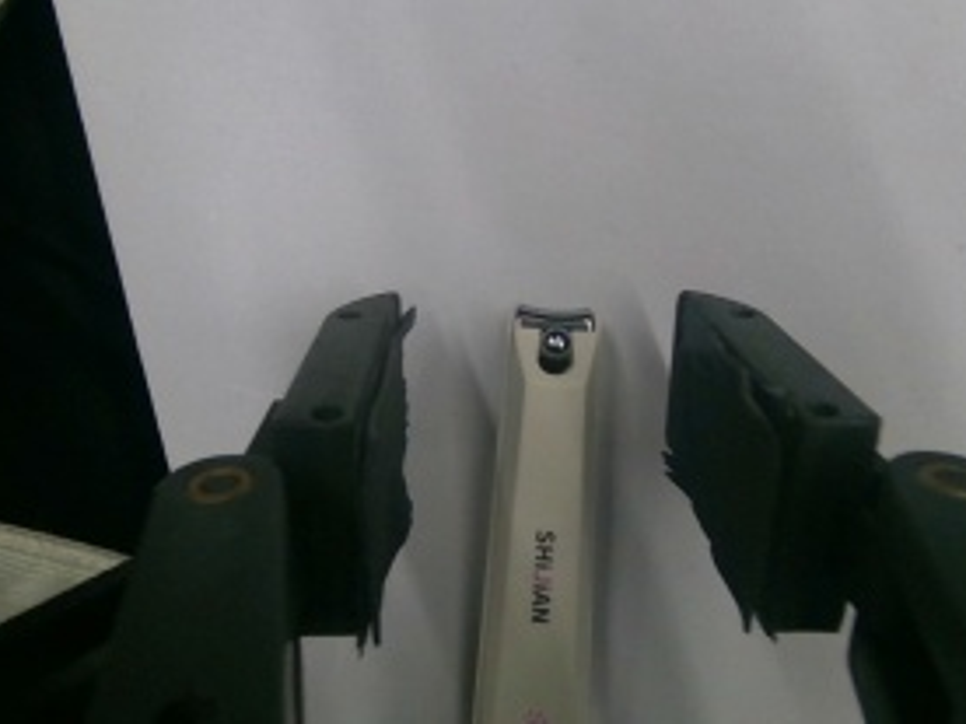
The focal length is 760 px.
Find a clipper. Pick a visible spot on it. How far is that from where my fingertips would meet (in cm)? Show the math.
Where the fingertips would meet: pixel (531, 348), depth ≈ 11.2 cm
Clipper: pixel (537, 589), depth ≈ 9.6 cm
Forward = object depth - fingertip depth = 9.6 - 11.2 = -1.6 cm
Right of the fingertips ≈ -0.1 cm
Down from the fingertips ≈ 2.9 cm
Distance = sqrt(forward^2 + right^2 + down^2) = sqrt((-1.6)^2 + (-0.1)^2 + 2.9^2) = 3.3 cm
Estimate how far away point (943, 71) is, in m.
0.118
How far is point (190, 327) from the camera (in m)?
0.115
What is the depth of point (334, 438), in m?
0.068
